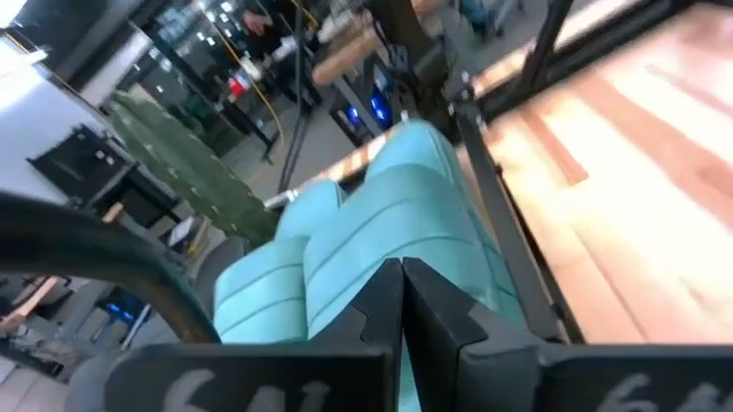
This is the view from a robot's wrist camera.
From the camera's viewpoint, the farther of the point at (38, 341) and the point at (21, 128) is the point at (21, 128).
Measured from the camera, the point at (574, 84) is 0.54 m away.
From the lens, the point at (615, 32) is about 0.53 m away.
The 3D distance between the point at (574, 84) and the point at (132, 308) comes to 3.60 m.
